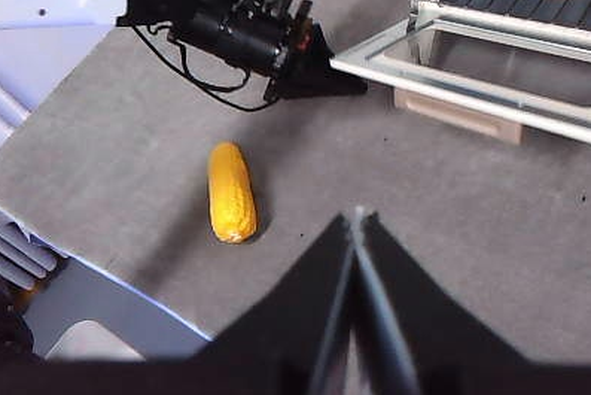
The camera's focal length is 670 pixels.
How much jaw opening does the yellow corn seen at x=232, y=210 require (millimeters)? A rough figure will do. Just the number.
43

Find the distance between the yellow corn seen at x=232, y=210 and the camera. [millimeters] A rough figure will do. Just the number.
683

